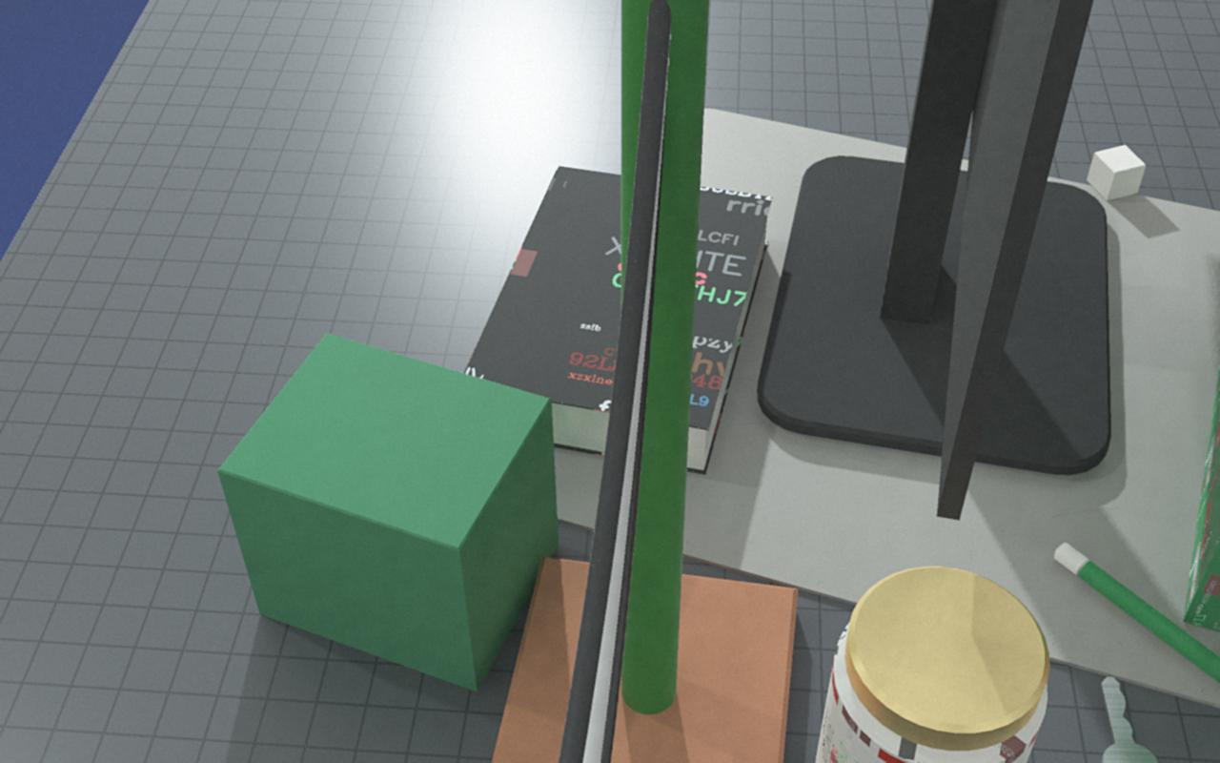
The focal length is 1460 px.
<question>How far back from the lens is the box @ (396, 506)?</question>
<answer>about 56 cm</answer>
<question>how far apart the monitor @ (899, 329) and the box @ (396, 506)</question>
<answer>about 31 cm</answer>
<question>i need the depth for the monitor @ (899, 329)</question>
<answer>about 75 cm</answer>
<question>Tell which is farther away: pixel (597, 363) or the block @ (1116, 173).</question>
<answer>the block @ (1116, 173)</answer>
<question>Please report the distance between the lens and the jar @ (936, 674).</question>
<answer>about 48 cm</answer>
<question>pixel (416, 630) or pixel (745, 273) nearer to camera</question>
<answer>pixel (416, 630)</answer>
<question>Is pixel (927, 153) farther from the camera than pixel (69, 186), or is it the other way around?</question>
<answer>pixel (69, 186)</answer>
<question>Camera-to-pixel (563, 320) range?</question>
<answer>about 72 cm</answer>
